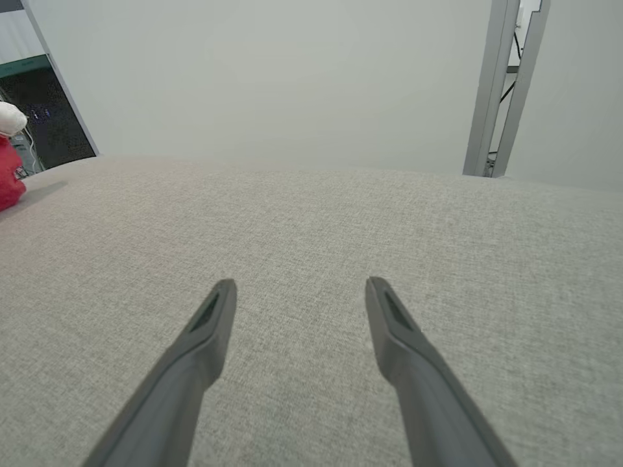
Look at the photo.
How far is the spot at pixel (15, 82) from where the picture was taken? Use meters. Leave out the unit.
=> 1.234
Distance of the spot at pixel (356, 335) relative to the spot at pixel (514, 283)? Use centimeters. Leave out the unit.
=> 8.8
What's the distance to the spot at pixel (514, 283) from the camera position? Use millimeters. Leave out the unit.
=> 164
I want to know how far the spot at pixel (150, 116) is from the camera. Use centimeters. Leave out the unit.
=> 78.4
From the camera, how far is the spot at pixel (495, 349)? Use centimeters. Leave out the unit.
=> 13.2
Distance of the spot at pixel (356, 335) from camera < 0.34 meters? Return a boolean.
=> true
